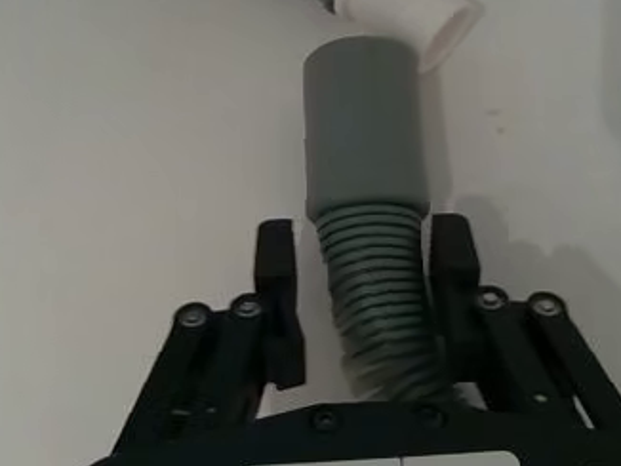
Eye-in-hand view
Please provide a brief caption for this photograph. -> Gray-green corrugated hose between black gripper fingers
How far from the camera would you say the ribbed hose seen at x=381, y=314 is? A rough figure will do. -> 6 in
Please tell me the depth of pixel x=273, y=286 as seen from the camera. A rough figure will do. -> 6 in
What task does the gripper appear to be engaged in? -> Grasping a flexible hose
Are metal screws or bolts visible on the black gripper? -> Yes, metal fasteners are visible on the black gripper.
